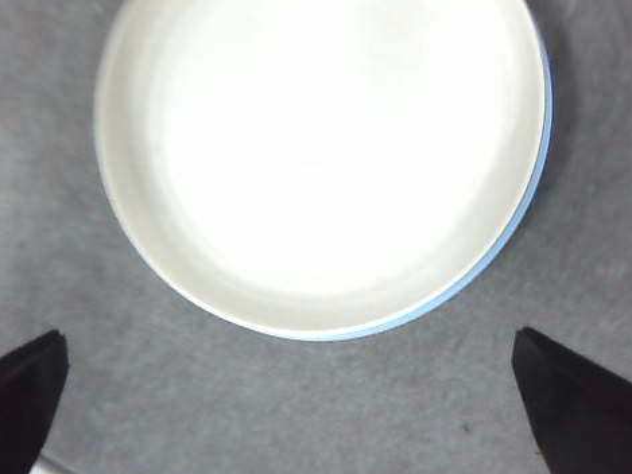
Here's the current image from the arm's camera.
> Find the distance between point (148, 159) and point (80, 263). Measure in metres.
0.074 metres.
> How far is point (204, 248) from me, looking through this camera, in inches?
11.8 inches.
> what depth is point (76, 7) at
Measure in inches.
13.5 inches.
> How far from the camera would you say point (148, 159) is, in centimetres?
31.3 centimetres.
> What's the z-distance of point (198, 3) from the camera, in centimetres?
30.5 centimetres.
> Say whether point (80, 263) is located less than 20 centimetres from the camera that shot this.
No.
